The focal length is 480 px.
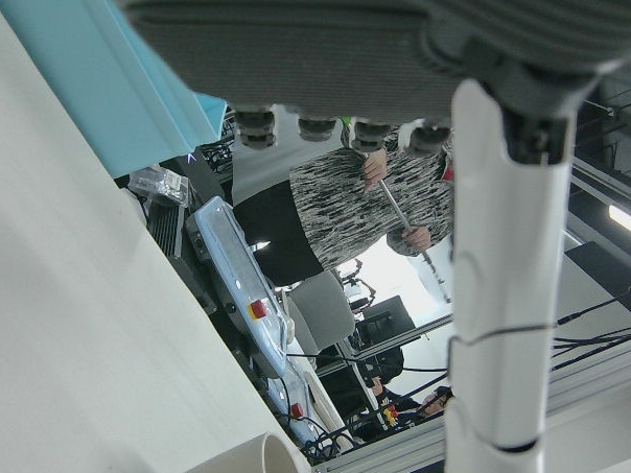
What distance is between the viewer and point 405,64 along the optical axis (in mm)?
84

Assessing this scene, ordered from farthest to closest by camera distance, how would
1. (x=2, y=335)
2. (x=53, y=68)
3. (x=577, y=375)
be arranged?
(x=577, y=375) → (x=53, y=68) → (x=2, y=335)

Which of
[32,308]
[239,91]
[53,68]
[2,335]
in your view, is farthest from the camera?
[53,68]

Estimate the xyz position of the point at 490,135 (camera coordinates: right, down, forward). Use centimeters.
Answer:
(2.8, -1.6, 7.8)

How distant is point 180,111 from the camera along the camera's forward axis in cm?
49.7

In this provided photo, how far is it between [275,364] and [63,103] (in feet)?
1.563

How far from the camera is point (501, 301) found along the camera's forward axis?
8.9 centimetres

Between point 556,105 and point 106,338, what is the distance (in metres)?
0.377

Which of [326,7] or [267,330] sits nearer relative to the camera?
[326,7]

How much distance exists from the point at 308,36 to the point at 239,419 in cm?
55.9

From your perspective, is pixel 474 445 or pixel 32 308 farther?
pixel 32 308

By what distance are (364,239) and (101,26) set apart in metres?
1.435

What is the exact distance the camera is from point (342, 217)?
178.0 centimetres

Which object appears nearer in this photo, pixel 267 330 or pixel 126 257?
pixel 126 257

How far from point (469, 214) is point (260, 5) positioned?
5.0 centimetres

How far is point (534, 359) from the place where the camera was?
0.307 ft

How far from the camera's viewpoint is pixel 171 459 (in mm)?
393

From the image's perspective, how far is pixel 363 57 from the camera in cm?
8.3

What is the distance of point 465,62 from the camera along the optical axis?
0.078 meters

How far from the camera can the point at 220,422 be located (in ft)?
1.695

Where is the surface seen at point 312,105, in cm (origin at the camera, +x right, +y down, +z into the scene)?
(-0.1, -2.6, 9.5)

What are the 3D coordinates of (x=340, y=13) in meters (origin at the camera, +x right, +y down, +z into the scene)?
(0.004, -0.036, 0.077)
